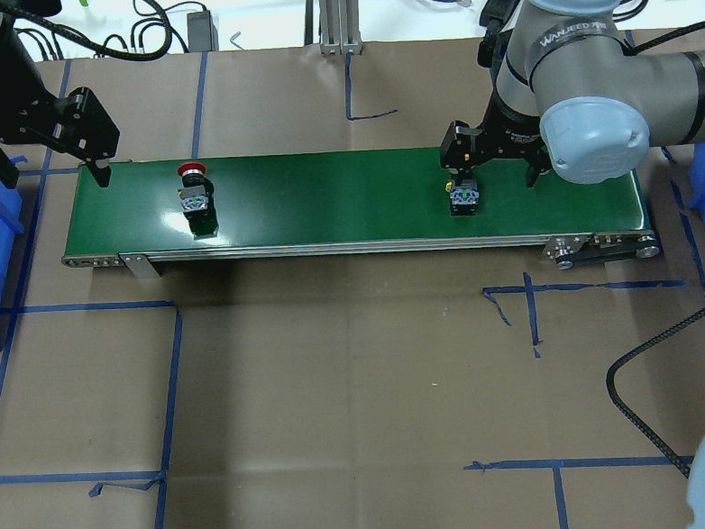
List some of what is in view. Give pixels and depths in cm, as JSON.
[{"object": "black power adapter", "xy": [203, 35], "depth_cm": 120.9}, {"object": "aluminium frame post", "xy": [339, 9], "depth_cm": 98.7}]
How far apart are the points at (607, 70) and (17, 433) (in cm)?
80.0
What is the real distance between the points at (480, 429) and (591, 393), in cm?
15.2
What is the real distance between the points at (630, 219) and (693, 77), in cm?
36.3
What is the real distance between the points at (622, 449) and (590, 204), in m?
0.32
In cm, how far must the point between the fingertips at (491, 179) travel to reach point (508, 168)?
7.5
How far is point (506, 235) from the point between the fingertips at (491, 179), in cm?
7.8
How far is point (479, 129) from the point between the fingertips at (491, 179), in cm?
10.5
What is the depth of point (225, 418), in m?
0.82
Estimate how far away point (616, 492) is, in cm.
75.8
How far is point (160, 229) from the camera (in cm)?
86.7
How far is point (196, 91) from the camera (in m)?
1.05
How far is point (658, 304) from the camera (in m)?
0.86
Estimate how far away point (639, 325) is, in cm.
84.4
